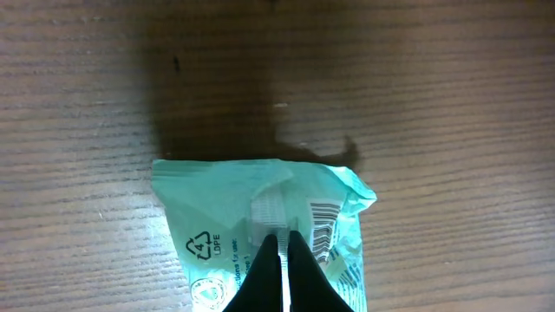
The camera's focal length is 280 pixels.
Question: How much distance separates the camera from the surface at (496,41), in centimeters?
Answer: 11 centimeters

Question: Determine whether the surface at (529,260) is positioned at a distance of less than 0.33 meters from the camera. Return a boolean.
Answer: true

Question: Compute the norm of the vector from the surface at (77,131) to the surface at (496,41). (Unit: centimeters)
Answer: 16 centimeters

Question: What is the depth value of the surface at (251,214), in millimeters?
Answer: 97 millimeters

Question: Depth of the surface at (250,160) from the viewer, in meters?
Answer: 0.11 meters

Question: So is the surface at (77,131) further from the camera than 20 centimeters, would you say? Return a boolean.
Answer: false

